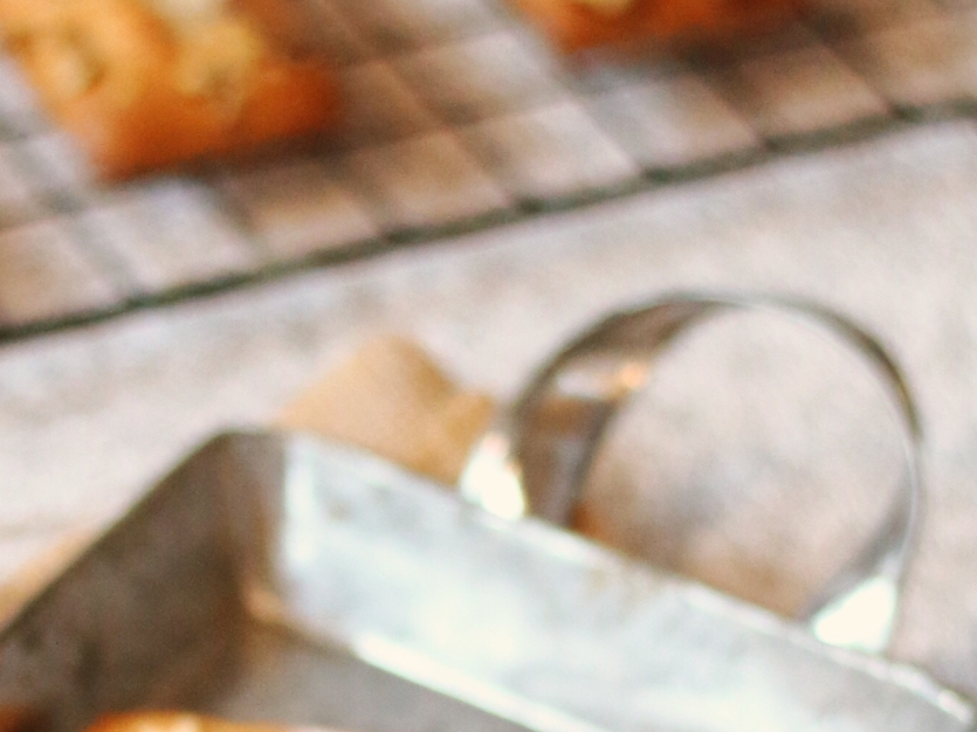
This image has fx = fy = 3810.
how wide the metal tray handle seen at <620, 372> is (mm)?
55 mm
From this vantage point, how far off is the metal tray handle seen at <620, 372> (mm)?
506 mm
